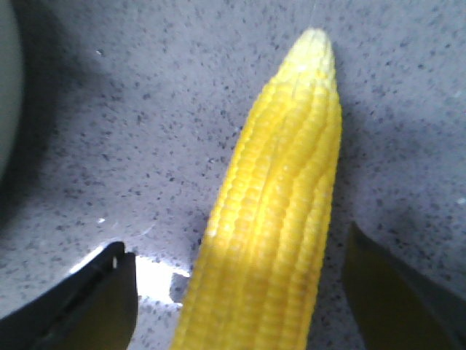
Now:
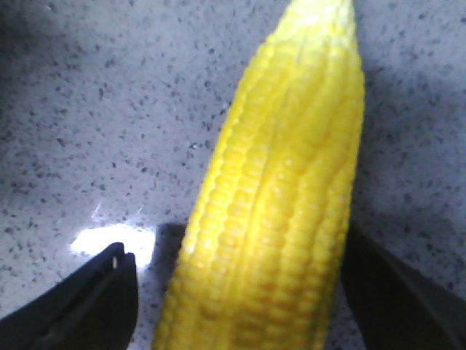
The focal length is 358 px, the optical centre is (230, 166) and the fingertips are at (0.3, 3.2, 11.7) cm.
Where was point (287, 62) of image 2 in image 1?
[285, 97]
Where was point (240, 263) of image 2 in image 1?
[251, 239]
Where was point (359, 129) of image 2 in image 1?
[338, 146]
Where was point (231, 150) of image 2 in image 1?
[243, 160]
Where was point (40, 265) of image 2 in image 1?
[85, 256]
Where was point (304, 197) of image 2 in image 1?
[297, 193]
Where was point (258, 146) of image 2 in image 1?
[263, 157]
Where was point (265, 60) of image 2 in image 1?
[269, 95]
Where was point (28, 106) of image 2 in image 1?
[80, 128]
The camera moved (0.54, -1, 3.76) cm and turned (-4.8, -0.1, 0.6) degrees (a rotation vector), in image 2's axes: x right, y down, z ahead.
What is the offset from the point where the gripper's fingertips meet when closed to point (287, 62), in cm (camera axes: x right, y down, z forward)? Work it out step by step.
Match in image 1: (285, 97)
Lens distortion: small
With the camera's turn undone = (285, 97) rotated by (4.8, 0.1, -0.6) degrees = (286, 65)
Shift in y = 65 − 62 = 3 px, too small to triangulate
Depth ≈ 10.6 cm
Right of the camera = (x − centre x) × depth / focal length = (287 − 230) × 10.6 / 358 = 1.7 cm
Down from the camera = (y − centre y) × depth / focal length = (62 − 166) × 10.6 / 358 = -3.1 cm
Offset = (right, down, depth) − fingertips = (1.7, -3.1, 10.6) − (0.3, 3.2, 11.7) = (1.4, -6.3, -1.1) cm
Between the fingers? no
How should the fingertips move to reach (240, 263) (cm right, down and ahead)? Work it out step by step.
Match in image 1: (251, 239)
Lens distortion: small
With the camera's turn undone = (251, 239) rotated by (4.8, 0.1, -0.6) degrees = (252, 208)
Shift in y = 208 − 263 = -55 px
Pixels from centre = 208 − 166 = 42 px
Depth = (focal length × move down − pixels from centre × move ahead) / shift = (358 × (-1) − 42 × 3.76) / (-55) = (-358 − 157.92) / (-55) = -515.92 / (-55) = 9.4 cm
Right of the camera = (x − centre x) × depth / focal length = (240 − 230) × 9.4 / 358 = 0.3 cm
Down from the camera = (y − centre y) × depth / focal length = (263 − 166) × 9.4 / 358 = 2.5 cm
Offset = (right, down, depth) − fingertips = (0.3, 2.5, 9.4) − (0.3, 3.2, 11.7) = (0.0, -0.7, -2.3) cm
Between the fingers? maybe
